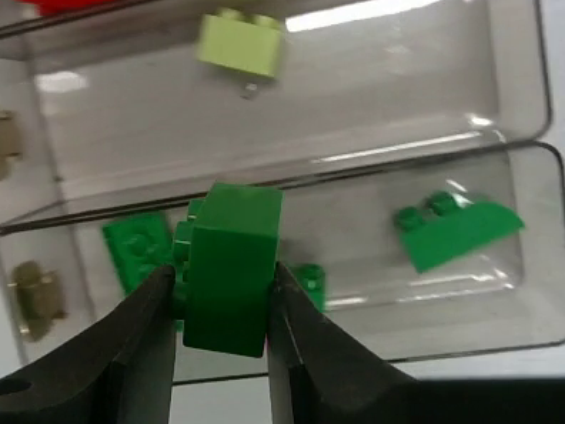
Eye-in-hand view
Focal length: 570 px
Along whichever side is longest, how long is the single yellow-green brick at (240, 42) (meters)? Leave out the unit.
0.034
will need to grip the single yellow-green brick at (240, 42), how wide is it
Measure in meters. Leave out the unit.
0.020
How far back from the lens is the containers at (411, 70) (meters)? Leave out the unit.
0.256
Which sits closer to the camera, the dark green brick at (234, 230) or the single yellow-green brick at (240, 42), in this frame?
dark green brick
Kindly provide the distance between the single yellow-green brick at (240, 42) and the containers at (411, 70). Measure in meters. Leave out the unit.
0.081
